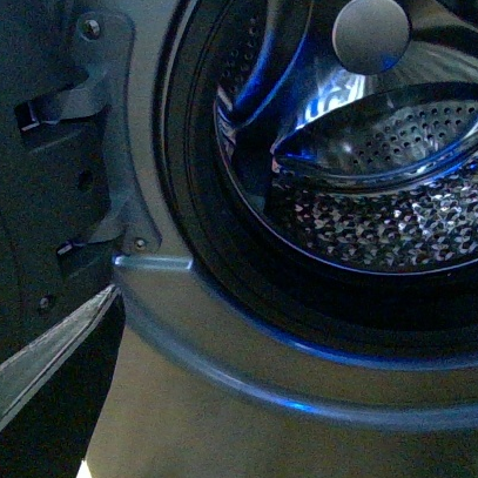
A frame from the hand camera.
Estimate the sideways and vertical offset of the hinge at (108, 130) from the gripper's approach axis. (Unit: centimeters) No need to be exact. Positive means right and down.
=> -11, 3
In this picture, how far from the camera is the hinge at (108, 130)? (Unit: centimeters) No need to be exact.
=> 28
